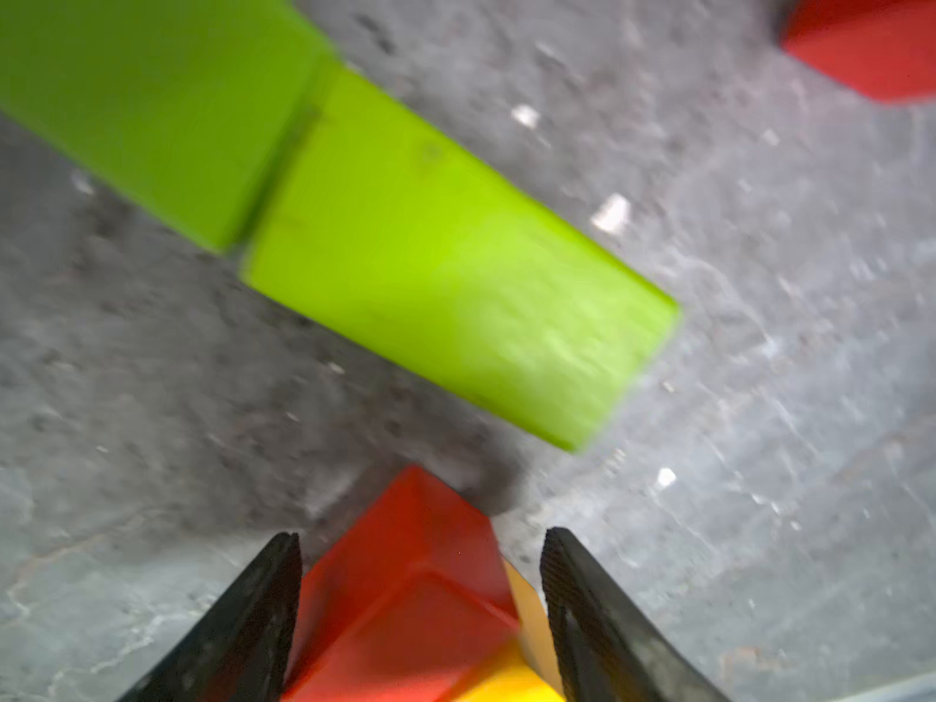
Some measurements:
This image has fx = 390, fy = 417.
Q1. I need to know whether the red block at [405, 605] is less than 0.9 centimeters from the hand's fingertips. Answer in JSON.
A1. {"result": false}

